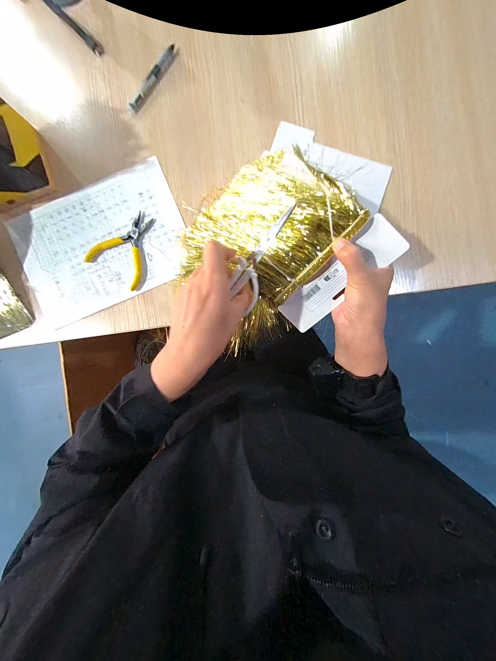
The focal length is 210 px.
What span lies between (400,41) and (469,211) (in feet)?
0.917

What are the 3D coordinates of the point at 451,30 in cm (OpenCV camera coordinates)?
(30.9, -45.6, 32.2)

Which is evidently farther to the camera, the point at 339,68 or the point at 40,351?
the point at 40,351

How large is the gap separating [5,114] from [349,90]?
19.07 inches

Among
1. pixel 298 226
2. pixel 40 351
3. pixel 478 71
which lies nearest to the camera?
pixel 298 226

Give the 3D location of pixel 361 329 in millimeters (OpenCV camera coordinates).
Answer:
(136, -1, 254)

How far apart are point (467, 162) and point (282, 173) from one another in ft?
0.987

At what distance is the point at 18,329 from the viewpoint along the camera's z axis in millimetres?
327

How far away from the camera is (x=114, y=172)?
33.0cm

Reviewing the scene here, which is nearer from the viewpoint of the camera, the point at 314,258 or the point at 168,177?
the point at 314,258

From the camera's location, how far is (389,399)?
28.7 centimetres

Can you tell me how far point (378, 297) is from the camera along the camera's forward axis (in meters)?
0.244

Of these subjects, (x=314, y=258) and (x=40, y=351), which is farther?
(x=40, y=351)

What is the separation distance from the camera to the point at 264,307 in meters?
0.322

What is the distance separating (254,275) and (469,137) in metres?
0.404

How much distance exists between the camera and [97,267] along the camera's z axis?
32.7 cm

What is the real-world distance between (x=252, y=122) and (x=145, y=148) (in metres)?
0.169

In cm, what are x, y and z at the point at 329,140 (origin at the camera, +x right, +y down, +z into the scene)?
(12.4, -28.8, 32.1)

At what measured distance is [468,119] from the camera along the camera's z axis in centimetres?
32.3

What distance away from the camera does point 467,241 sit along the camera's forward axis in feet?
1.064

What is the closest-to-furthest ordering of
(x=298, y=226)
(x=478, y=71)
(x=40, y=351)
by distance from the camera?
1. (x=298, y=226)
2. (x=478, y=71)
3. (x=40, y=351)

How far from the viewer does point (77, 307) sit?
0.326 m

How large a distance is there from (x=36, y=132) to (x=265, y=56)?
14.40 inches
